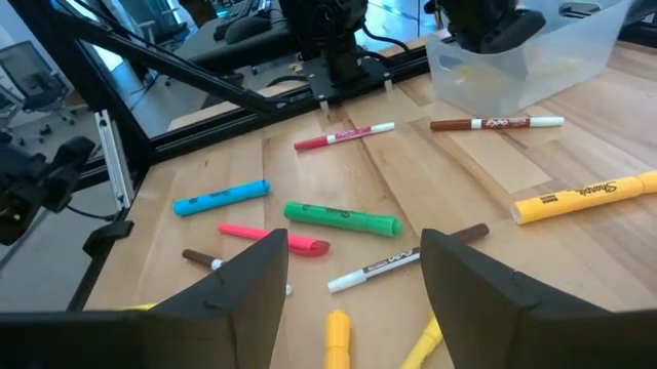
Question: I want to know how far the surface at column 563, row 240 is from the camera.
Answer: about 24.9cm

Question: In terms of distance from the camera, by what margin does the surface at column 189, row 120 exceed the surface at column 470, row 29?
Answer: about 26.4cm

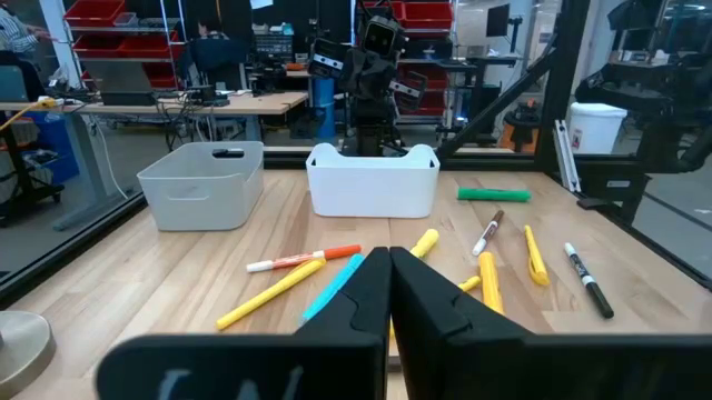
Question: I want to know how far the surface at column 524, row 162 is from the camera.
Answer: about 74.8cm

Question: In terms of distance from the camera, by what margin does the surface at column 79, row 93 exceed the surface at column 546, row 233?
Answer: about 167.8cm

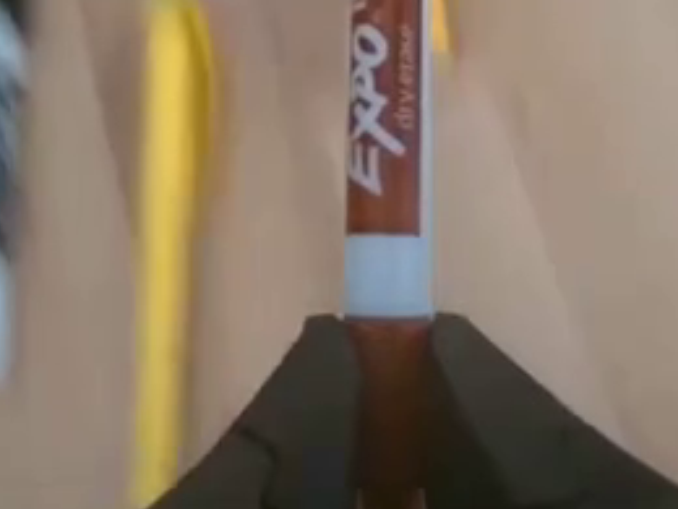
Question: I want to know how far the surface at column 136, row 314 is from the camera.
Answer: about 20.2cm

